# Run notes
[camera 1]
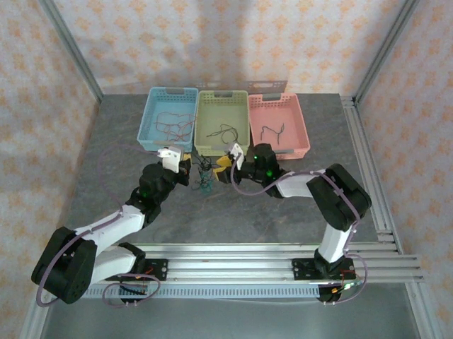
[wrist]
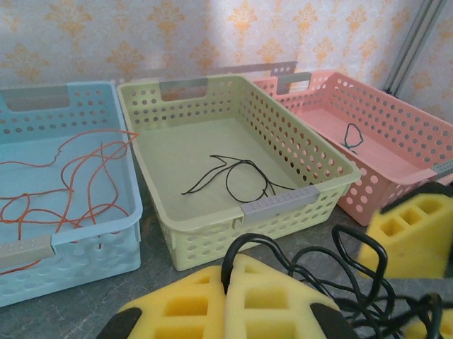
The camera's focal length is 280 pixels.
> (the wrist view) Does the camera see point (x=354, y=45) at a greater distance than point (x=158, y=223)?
yes
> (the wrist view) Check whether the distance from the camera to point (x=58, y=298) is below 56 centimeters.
yes
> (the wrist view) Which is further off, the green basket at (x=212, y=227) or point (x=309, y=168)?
point (x=309, y=168)
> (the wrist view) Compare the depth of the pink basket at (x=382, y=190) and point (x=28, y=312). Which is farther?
pink basket at (x=382, y=190)
